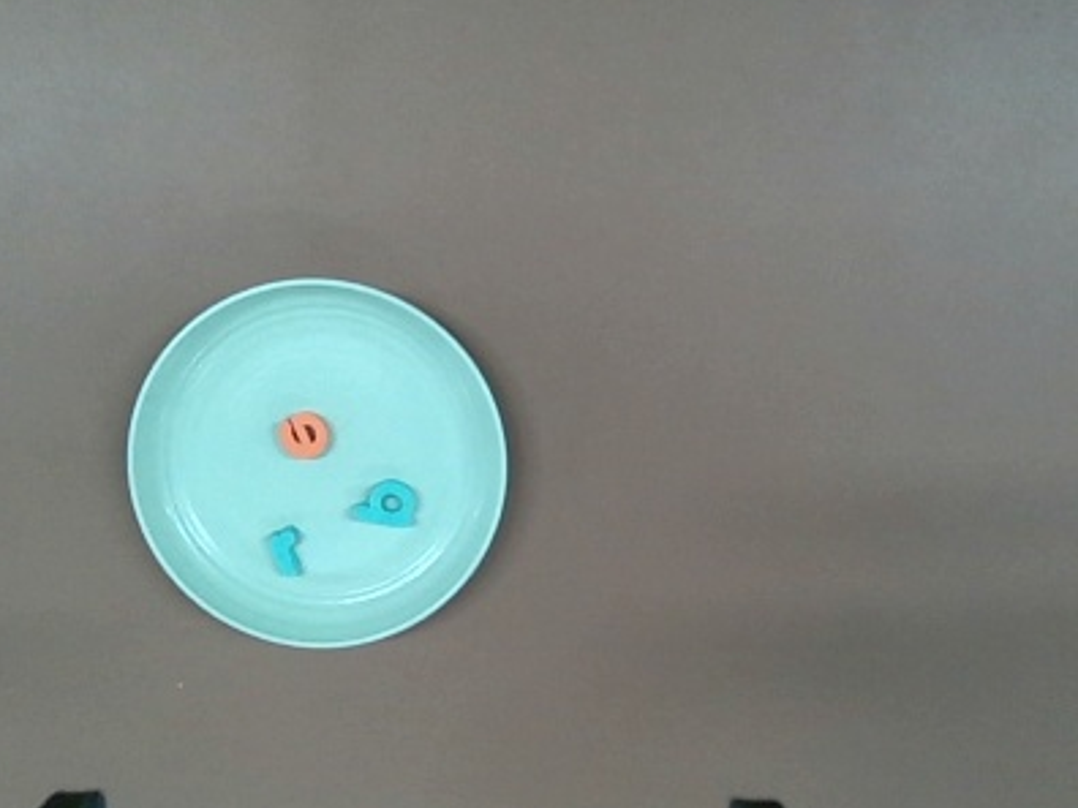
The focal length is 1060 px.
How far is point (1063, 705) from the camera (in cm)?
60.5
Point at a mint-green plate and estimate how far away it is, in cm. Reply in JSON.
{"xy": [341, 352], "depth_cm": 56.2}
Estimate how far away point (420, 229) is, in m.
0.557
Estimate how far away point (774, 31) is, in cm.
54.0
